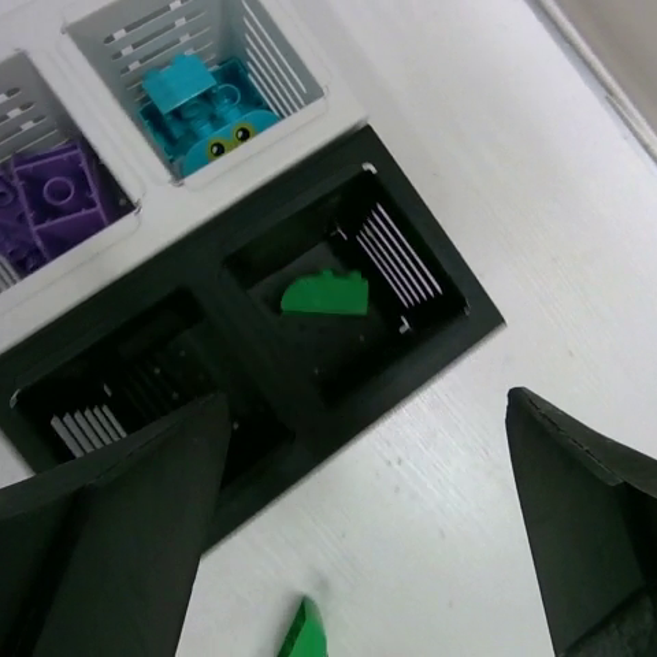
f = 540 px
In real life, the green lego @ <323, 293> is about 4.8 cm long.
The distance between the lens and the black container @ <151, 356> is 31.0 cm.
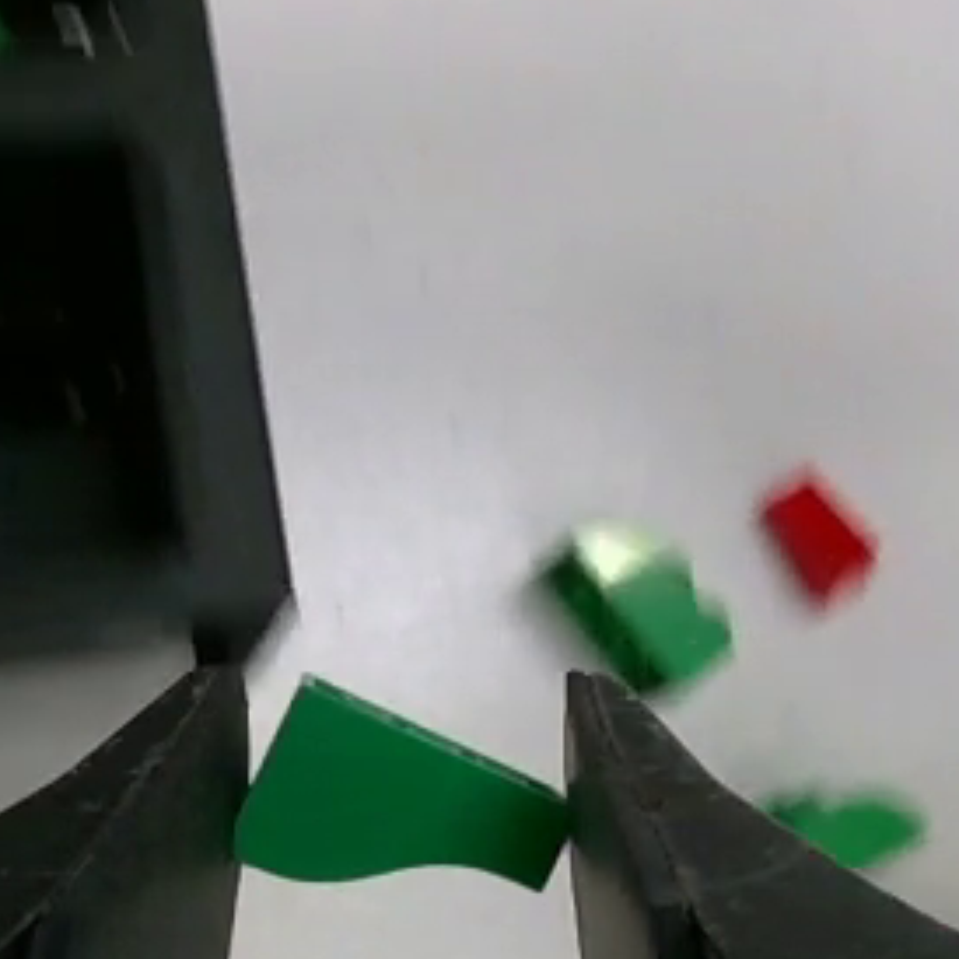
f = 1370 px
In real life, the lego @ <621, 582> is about 4.7 cm long.
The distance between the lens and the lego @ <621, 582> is 33.9 cm.
